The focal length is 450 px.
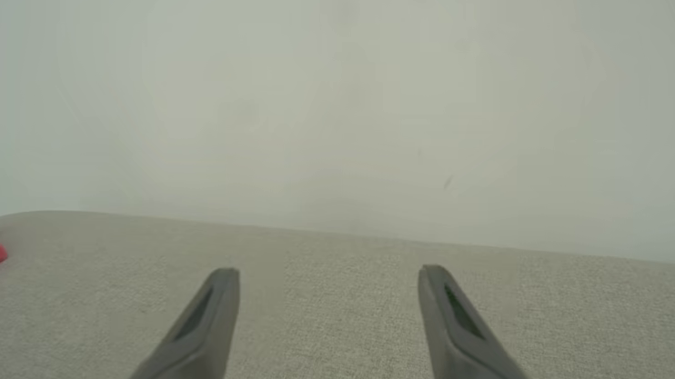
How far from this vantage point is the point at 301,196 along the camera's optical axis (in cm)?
58.7

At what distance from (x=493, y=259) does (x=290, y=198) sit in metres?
0.312

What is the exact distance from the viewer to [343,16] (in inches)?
19.59

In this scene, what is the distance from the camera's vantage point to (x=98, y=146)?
674 millimetres

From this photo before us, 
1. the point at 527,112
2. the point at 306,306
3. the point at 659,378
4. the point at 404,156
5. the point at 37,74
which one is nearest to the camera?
the point at 659,378

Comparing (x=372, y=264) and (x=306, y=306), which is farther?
(x=372, y=264)

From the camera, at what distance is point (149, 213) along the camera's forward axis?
0.686m

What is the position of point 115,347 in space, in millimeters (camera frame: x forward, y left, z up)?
(267, 140, -99)

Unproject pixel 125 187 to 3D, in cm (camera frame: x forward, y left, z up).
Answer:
(68.5, 32.0, 0.2)

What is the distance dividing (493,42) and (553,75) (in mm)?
66

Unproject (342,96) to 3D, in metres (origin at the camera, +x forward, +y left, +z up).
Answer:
(0.526, -0.006, 0.102)

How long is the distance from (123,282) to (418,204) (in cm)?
33.3

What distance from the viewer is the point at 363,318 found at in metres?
0.278

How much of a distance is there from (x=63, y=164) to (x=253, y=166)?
34.0cm

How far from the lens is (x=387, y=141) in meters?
0.524

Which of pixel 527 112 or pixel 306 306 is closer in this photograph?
pixel 306 306

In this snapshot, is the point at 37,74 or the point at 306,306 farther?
the point at 37,74

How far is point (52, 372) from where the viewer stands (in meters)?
0.252

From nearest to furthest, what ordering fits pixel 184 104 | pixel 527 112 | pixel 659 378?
pixel 659 378 → pixel 527 112 → pixel 184 104

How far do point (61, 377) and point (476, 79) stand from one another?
438mm

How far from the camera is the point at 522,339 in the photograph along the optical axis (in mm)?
248

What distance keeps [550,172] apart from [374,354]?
1.078 feet

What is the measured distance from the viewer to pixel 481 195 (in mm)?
508
